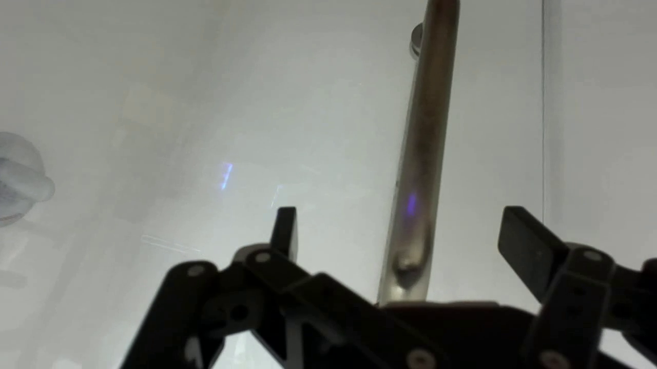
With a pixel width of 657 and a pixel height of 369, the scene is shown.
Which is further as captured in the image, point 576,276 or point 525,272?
point 525,272

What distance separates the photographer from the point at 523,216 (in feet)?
0.477

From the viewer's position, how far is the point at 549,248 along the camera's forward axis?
12.6 centimetres

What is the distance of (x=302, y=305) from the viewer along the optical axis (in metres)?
0.089

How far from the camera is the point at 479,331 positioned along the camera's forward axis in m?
0.088

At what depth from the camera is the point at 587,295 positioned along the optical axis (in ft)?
0.299

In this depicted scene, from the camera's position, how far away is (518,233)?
148mm

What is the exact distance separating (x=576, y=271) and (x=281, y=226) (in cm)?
9.5

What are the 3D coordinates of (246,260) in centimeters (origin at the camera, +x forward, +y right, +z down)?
(11.4, -2.6, 2.3)

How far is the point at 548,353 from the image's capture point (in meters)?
0.071

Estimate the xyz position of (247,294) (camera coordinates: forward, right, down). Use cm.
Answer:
(11.2, -2.5, 3.3)

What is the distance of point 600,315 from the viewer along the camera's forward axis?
8.5 cm

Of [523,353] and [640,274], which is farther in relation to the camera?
[640,274]

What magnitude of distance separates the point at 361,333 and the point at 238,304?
0.049 m

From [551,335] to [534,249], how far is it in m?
0.066

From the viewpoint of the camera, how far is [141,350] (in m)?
0.080

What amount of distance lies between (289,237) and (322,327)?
0.165 feet

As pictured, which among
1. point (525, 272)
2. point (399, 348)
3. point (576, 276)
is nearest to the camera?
point (399, 348)

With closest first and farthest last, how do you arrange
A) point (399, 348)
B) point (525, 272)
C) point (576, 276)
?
point (399, 348) < point (576, 276) < point (525, 272)

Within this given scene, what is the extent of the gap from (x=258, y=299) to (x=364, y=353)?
0.161ft

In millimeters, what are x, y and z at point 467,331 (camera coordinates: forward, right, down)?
(88, 32, 34)

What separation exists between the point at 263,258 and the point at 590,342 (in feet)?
0.271
